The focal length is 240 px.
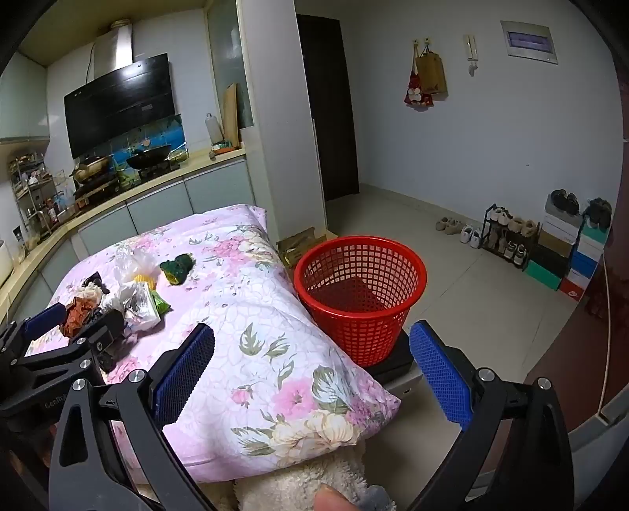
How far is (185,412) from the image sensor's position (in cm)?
17.9

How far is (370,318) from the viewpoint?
28.7cm

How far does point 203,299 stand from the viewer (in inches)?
12.80

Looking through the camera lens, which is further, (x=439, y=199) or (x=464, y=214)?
(x=439, y=199)

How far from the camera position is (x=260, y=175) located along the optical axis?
1214mm

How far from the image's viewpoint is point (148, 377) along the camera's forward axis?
61mm

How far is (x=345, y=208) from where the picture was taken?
2.242 metres

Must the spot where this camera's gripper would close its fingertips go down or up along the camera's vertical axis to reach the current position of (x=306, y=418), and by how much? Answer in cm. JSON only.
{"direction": "down", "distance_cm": 10.0}

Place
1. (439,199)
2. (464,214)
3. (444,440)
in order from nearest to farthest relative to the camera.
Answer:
(444,440) → (464,214) → (439,199)

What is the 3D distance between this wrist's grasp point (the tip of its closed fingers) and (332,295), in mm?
357

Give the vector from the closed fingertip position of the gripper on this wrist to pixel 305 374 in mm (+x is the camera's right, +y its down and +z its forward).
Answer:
(-8, 76, 86)

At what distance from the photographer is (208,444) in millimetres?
153

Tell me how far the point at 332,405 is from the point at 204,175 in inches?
52.17

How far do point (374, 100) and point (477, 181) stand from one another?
1197 millimetres

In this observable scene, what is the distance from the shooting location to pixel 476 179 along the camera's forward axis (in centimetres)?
145.6

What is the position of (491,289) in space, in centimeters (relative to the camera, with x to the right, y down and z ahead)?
(101.9, 17.8, 109.8)

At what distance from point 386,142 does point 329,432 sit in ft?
7.738

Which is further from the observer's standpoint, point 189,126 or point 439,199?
point 439,199

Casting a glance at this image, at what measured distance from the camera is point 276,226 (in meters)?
1.296

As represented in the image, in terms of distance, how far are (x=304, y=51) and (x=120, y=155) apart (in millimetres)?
1794

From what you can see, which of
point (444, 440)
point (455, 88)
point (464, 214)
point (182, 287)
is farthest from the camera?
point (464, 214)

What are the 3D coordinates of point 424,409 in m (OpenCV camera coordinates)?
(0.409, 0.552, 0.689)

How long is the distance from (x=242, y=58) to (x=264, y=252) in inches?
41.74

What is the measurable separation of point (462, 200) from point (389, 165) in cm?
81.5

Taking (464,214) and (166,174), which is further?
(464,214)

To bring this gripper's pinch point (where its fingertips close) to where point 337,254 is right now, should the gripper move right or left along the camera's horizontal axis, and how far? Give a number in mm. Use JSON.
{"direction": "right", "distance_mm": 46}

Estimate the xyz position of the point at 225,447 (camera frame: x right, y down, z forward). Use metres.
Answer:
(-0.075, 0.165, 0.152)
